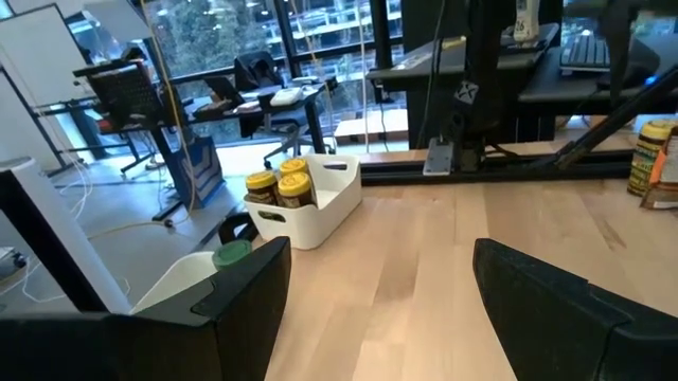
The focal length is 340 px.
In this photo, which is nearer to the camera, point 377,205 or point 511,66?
point 377,205

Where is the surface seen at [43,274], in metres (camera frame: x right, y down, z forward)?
(-1.969, 0.534, 2.241)

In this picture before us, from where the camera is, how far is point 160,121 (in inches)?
85.05

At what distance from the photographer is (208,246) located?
2258mm

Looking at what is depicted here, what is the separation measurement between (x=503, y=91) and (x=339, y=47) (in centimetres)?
277.7

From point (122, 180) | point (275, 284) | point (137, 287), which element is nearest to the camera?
point (275, 284)

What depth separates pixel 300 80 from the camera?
2718 millimetres

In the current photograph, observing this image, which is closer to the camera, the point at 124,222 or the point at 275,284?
the point at 275,284

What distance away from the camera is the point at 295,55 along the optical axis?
3472 mm

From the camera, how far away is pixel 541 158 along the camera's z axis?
24.17 inches

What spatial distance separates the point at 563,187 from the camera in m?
0.56

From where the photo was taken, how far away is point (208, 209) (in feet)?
8.96

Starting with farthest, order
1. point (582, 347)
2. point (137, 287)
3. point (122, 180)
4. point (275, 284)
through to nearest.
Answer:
point (122, 180), point (137, 287), point (275, 284), point (582, 347)

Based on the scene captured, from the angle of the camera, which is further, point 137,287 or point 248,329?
point 137,287

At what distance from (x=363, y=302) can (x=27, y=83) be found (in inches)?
185.92

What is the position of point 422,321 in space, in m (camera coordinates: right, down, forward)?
(0.090, 0.143, 0.384)

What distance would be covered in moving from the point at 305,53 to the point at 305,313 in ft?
11.28

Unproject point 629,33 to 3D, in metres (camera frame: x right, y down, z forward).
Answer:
(0.265, -0.148, 0.313)

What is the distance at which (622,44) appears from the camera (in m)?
0.32

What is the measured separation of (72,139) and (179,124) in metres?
2.70

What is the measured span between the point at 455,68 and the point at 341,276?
0.68 meters

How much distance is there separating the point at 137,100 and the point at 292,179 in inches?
81.87

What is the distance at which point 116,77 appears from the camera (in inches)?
81.80
